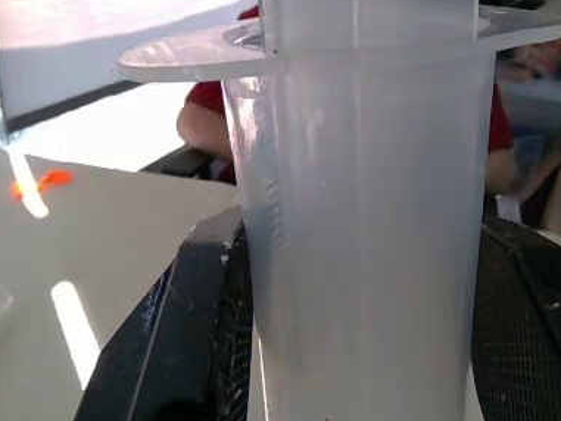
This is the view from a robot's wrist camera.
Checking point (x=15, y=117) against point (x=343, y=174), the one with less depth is point (x=343, y=174).
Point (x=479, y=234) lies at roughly 9 centimeters from the camera.
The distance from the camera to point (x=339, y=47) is 7 centimeters.
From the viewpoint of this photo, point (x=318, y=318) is 9 centimeters away.
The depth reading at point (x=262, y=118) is 8 centimeters.
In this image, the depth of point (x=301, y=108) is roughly 8 centimeters.
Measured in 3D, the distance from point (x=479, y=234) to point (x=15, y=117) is 111 centimeters.
